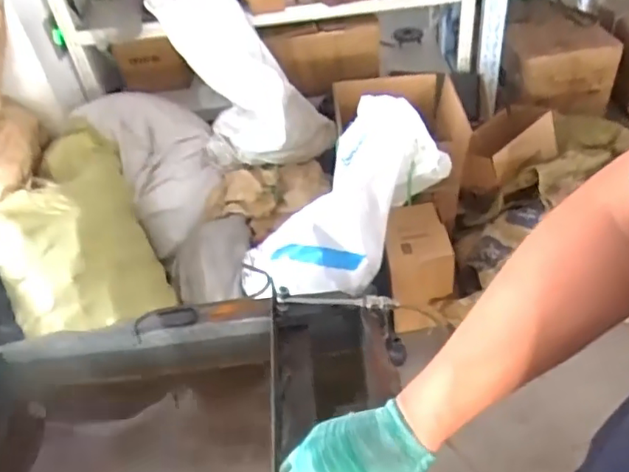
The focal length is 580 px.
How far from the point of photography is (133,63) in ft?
7.91

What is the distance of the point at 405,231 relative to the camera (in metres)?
1.58

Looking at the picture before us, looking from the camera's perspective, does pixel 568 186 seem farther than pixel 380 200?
Yes

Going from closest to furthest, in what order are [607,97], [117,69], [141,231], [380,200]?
[380,200], [141,231], [607,97], [117,69]

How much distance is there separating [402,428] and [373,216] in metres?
1.03

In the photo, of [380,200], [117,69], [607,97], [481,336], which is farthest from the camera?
[117,69]

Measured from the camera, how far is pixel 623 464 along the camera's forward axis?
304mm

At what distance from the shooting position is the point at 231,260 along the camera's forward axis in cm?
168.1

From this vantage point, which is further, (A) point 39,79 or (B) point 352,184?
(A) point 39,79

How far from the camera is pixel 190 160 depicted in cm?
195.4

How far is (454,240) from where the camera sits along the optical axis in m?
1.72

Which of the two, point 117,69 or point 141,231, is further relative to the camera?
point 117,69

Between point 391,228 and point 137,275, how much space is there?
2.390ft

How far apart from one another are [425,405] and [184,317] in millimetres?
475

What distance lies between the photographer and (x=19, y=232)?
1.60 meters

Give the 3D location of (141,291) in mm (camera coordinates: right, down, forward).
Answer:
(-479, 158, 1637)

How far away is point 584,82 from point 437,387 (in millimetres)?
2035

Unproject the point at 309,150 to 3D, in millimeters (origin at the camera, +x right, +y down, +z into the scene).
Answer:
(-14, -283, 1967)

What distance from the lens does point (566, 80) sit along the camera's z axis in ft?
6.99

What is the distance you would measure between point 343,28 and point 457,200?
2.751ft

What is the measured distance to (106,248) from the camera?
1680mm

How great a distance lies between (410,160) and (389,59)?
1.20m

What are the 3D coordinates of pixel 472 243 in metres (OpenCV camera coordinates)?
(0.463, 0.024, 1.669)
